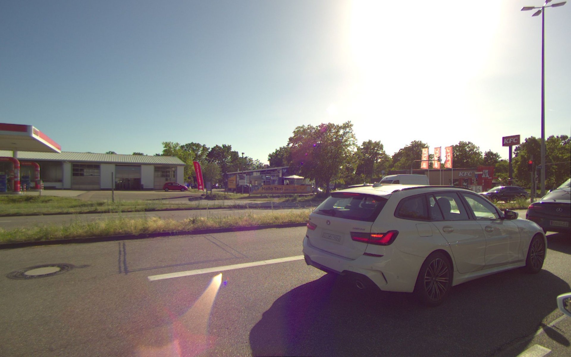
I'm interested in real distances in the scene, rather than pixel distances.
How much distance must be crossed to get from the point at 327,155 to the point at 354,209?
28106 mm

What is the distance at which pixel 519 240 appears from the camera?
4.78 metres

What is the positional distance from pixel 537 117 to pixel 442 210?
983 inches

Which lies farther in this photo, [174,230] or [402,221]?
[174,230]

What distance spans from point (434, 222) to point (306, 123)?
30978mm

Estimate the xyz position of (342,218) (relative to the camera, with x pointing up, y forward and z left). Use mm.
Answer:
(-447, 3610, -674)

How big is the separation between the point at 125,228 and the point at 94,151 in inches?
2302

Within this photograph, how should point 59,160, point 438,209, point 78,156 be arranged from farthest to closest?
point 78,156
point 59,160
point 438,209

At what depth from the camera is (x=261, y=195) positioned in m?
33.2

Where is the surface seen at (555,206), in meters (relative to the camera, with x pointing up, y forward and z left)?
(-0.66, 7.68, -7.03)

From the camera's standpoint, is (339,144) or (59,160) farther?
(59,160)

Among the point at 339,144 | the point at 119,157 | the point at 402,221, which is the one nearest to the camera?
the point at 402,221

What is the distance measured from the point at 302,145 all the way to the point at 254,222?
23575 mm

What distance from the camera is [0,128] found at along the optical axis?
25080 mm

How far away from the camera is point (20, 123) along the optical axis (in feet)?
84.5

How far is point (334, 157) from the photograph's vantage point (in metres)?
31.9

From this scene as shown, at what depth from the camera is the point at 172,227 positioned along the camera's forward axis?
821cm

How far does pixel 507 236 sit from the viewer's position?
4549 mm

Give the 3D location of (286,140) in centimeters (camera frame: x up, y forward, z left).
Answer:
(421, 3189, 8)

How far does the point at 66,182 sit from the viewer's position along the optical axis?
46238mm

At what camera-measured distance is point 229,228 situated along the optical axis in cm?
882

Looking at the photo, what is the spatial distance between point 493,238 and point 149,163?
55.5 metres

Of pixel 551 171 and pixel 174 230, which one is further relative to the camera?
pixel 551 171
